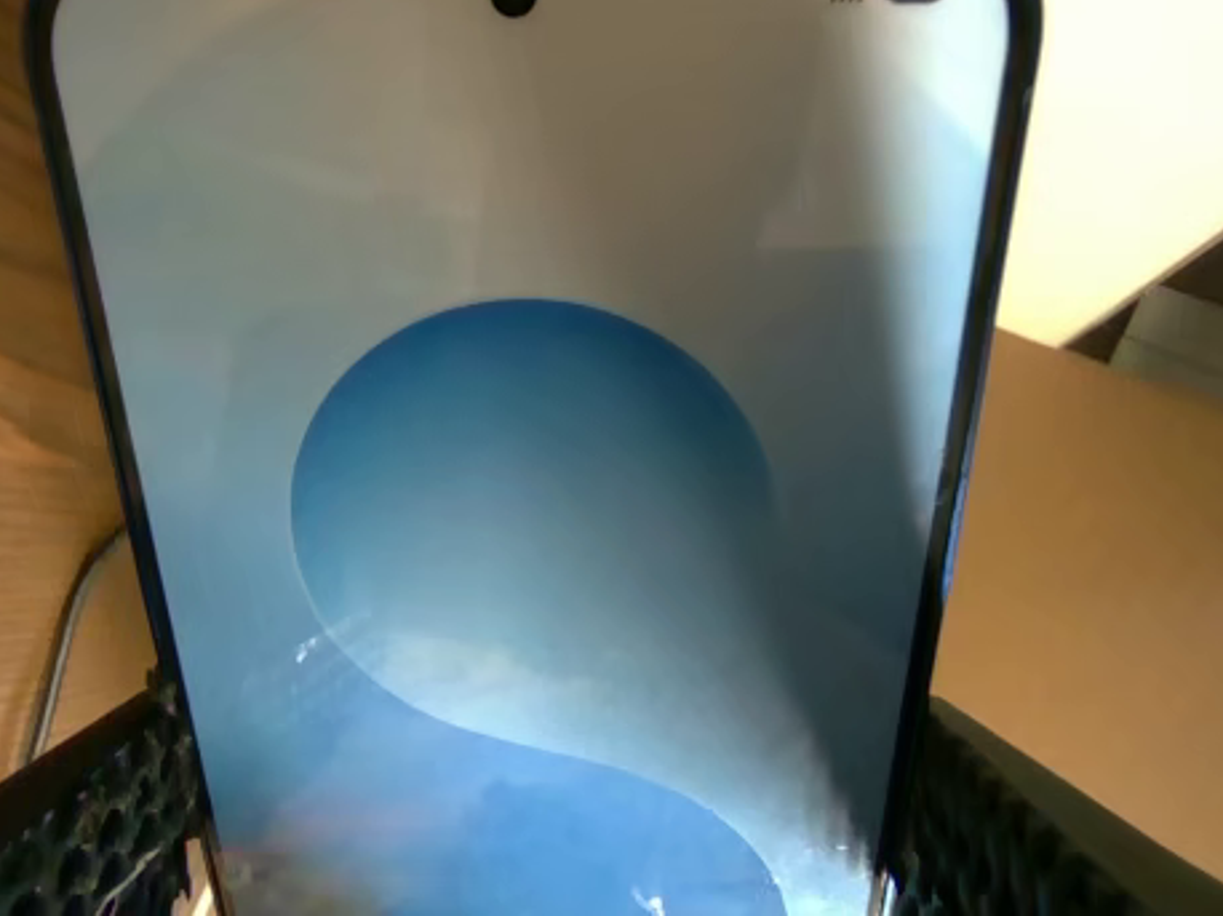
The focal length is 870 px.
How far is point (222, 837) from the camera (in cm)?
9.6
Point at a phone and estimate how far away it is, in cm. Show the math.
Pixel: (538, 220)
Edges: (110, 435), (970, 435)
Size in the image = 970 - 110 = 860 px
True size ~ 7.7 cm
Distance from the camera = focal length * true size / size in the image = 870 * 7.7 / 860 = 7.8 cm
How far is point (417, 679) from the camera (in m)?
0.086
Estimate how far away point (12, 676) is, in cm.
28.3
